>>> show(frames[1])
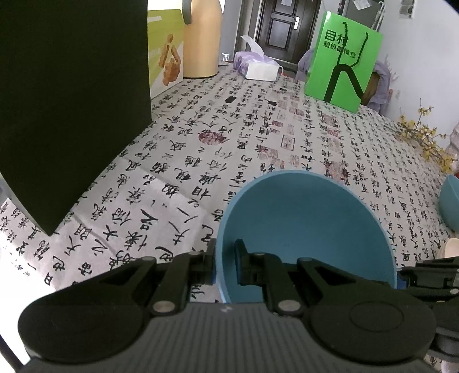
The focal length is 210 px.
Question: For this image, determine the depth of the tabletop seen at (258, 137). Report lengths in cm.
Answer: 36.3

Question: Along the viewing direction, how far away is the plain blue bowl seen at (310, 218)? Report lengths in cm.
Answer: 19.8

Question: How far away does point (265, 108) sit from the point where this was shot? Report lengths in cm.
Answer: 44.8

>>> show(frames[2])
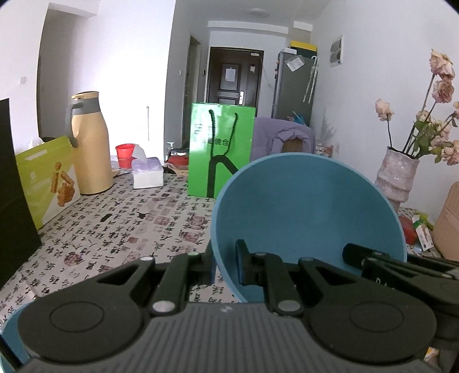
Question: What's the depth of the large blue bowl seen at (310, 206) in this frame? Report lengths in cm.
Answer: 20.2

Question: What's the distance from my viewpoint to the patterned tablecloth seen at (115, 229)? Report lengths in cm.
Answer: 46.4

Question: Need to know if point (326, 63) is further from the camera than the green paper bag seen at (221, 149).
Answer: yes

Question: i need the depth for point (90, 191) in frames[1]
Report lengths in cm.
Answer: 24.1

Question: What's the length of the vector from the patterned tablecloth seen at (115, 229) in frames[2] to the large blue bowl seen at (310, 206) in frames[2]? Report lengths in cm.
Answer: 44.6

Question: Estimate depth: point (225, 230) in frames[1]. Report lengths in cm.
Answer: 13.1

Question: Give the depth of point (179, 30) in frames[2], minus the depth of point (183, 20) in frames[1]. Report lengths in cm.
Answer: 205.5

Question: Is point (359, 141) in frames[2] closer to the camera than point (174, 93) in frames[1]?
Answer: no

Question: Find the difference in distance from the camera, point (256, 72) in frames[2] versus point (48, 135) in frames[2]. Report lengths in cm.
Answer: 131.5

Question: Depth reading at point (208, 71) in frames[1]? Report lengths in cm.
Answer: 53.4

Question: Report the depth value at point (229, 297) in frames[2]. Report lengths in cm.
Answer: 33.7

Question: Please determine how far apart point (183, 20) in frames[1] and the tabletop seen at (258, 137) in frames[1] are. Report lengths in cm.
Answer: 36.0

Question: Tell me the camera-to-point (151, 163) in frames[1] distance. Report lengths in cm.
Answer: 28.9

